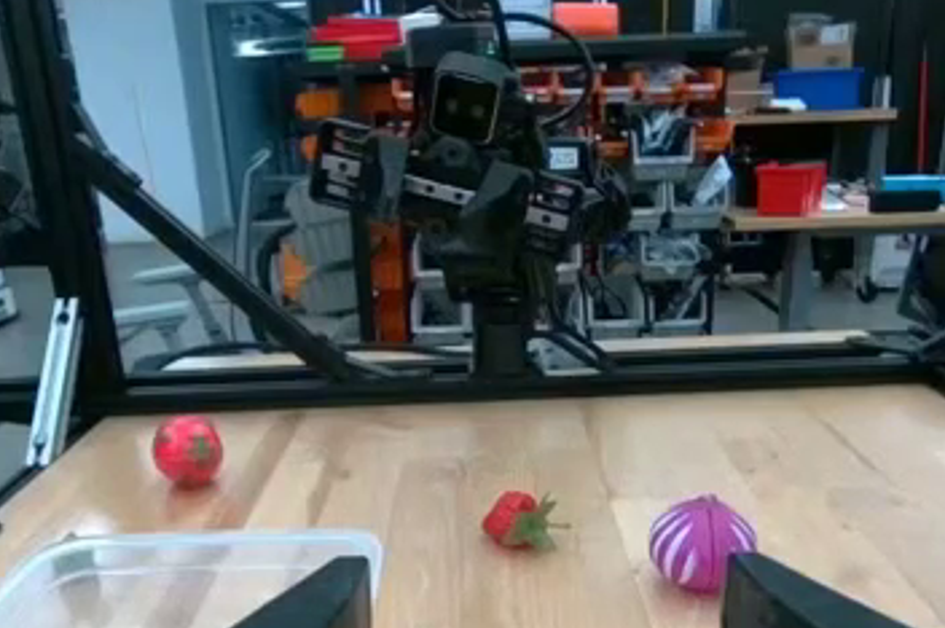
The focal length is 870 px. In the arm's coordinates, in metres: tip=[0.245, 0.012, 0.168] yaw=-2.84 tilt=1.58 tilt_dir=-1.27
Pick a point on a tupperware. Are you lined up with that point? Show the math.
Tupperware: at (135, 623)
Going straight down, the gripper lands: below the image
Offset right in the image ≈ -0.187 m
Offset up in the image ≈ 0.283 m
Image right, in the arm's axes = (cos(yaw), sin(yaw)) = (cos(-2.84), sin(-2.84)) = (-0.955, -0.297)
Image up, in the arm's axes = (-sin(yaw), cos(yaw)) = (0.297, -0.955)
Move = offset right × image right + offset up × image up = -0.187 × (-0.955, -0.297) + 0.283 × (0.297, -0.955) = (0.263, -0.215) m
New position = tip + move = (0.245, 0.012) + (0.263, -0.215) = (0.508, -0.203) m
Distance to move = √(0.263² + (-0.215)²) = 0.340 m
Lined up (within 0.02 m)? 0.340 ≥ 0.02, so no
